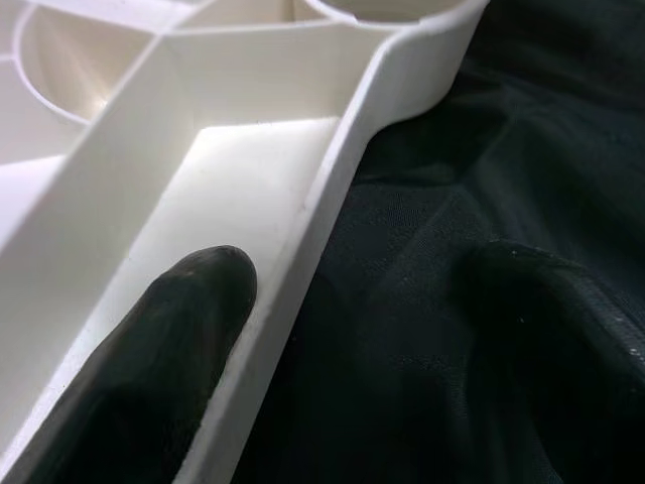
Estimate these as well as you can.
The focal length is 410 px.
**I need to know which of the spot at pixel 240,99 and the spot at pixel 219,344 is farther from the camera. Tell me briefly.**
Farther: the spot at pixel 240,99

**Depth estimate for the spot at pixel 439,242, please. Tell me briefly.**
Maybe 0.107 meters.

**Tell me which of the spot at pixel 409,26 and the spot at pixel 192,325 is more distant from the lens. Tell me briefly.**
The spot at pixel 409,26.

**Please estimate how far the spot at pixel 631,187 lies from the spot at pixel 439,242. Tell me briefly.**
Best guess: 0.055 meters.

**depth of the spot at pixel 631,187
Answer in a sentence.**
It's about 0.111 meters away.

